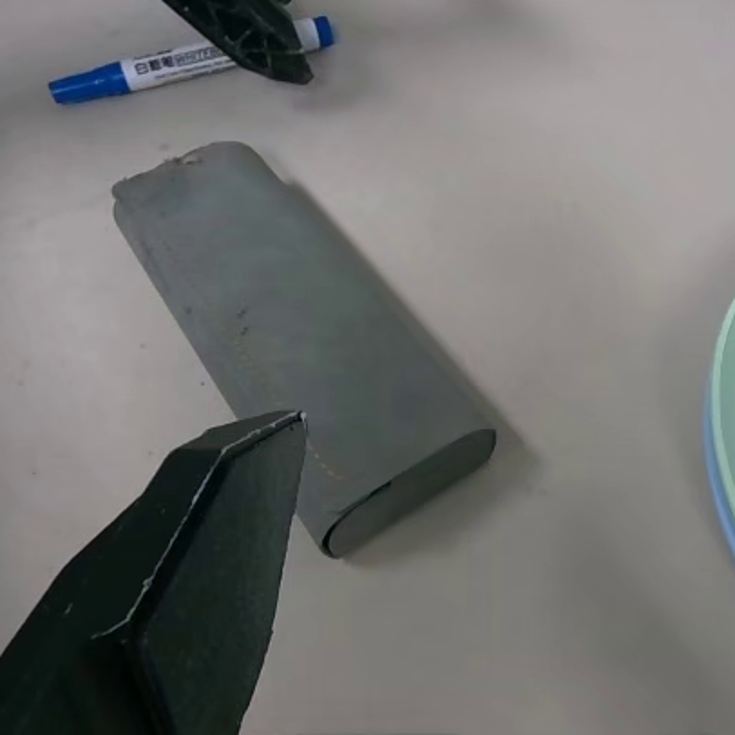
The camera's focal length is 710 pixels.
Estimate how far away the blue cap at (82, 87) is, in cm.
31.7
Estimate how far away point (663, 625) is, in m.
0.192
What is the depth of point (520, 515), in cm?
21.2
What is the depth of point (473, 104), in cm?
31.9
